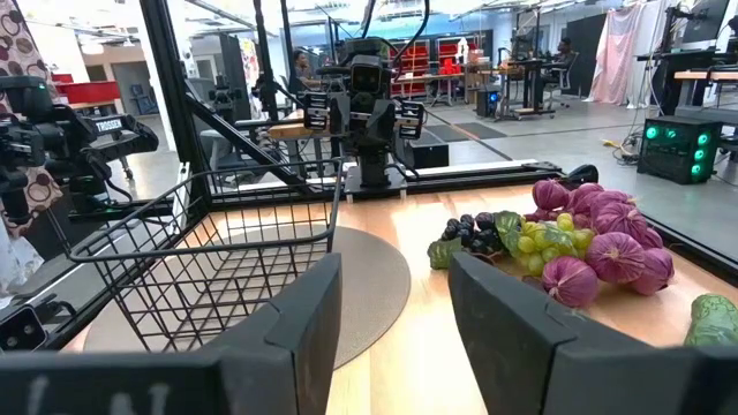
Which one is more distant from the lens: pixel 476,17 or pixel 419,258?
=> pixel 476,17
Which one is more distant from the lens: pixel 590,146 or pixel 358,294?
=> pixel 590,146
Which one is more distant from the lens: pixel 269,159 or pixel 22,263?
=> pixel 22,263
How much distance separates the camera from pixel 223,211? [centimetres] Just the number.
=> 77.4
